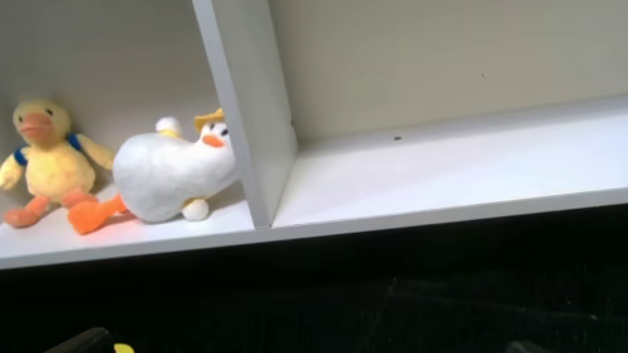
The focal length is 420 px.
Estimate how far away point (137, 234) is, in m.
0.35
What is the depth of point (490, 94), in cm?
46.1
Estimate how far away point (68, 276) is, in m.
0.49
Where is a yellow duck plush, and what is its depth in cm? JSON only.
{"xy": [61, 176], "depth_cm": 42.4}
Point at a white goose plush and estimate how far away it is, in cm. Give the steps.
Pixel: (173, 171)
Endpoints: (142, 134), (157, 222)
Size in the image = sqrt((157 - 142)**2 + (222 - 134)**2) = 89 px
True size ~ 7.5 cm
Depth = focal length * true size / size in the image = 420 * 7.5 / 89 = 35.4 cm
